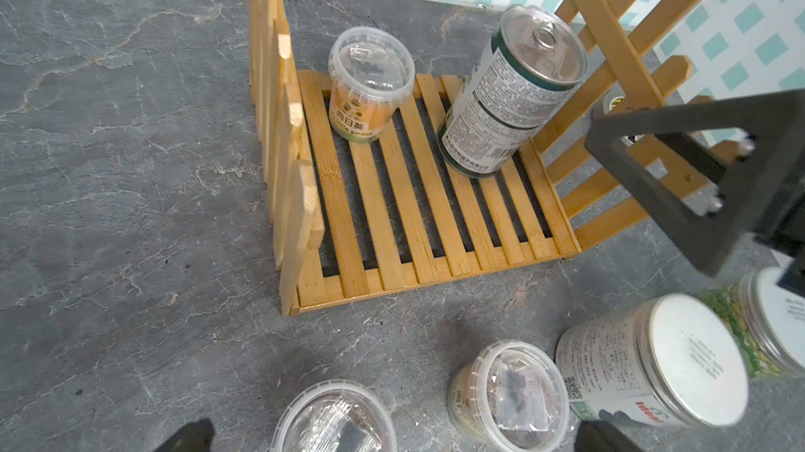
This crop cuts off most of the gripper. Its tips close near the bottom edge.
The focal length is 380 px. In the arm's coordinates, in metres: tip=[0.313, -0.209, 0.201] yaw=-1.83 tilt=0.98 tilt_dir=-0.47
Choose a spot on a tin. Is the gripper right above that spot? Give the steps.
Tin: pixel (532, 64)
Spot straight below the gripper: (320, 445)
Offset right in the picture ≈ 0.121 m
Offset up in the picture ≈ 0.223 m
Picture right, in the arm's axes = (cos(yaw), sin(yaw)) = (cos(-1.83), sin(-1.83)) = (-0.256, -0.967)
Picture up, in the arm's axes = (-sin(yaw), cos(yaw)) = (0.967, -0.256)
Move = offset right × picture right + offset up × picture up = 0.121 × (-0.256, -0.967) + 0.223 × (0.967, -0.256) = (0.185, -0.174) m
Goal = tip + move = (0.313, -0.209) + (0.185, -0.174) = (0.498, -0.383) m
Length of the move = √(0.185² + (-0.174)²) = 0.254 m
Lined up (within 0.02 m)? 0.254 ≥ 0.02, so no
